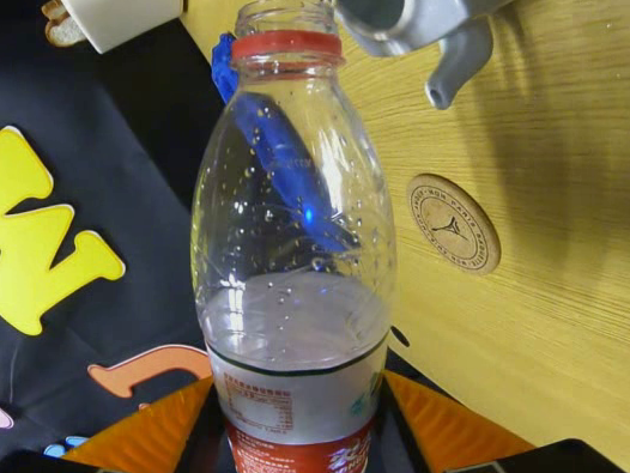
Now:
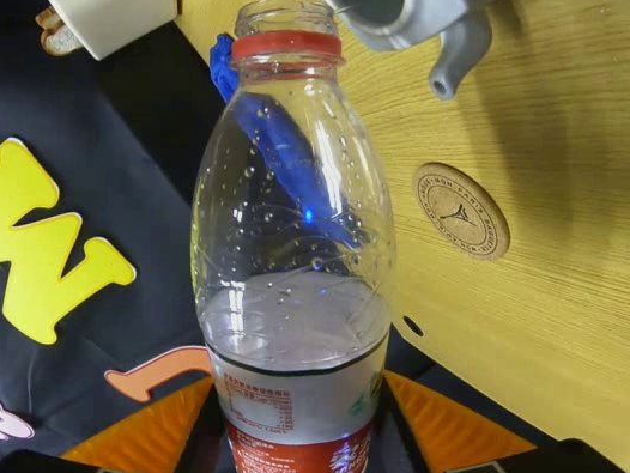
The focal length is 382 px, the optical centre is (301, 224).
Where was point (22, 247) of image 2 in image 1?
[12, 236]
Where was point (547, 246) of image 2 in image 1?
[539, 263]
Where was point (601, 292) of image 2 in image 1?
[591, 312]
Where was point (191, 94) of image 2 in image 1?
[188, 97]
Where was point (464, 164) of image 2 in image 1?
[459, 177]
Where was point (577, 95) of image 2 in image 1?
[578, 111]
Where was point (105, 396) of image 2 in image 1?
[88, 390]
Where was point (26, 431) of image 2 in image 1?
[6, 421]
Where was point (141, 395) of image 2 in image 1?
[124, 391]
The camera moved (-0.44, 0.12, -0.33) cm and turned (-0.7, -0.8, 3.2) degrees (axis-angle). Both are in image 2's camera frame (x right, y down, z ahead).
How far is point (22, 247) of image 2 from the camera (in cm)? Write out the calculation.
In image 1: (12, 236)
Lens distortion: too large to triangulate
Depth by eye ≈ 52.4 cm
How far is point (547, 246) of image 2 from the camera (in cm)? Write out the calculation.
In image 1: (539, 263)
Lens distortion: too large to triangulate
Depth by eye ≈ 24.1 cm
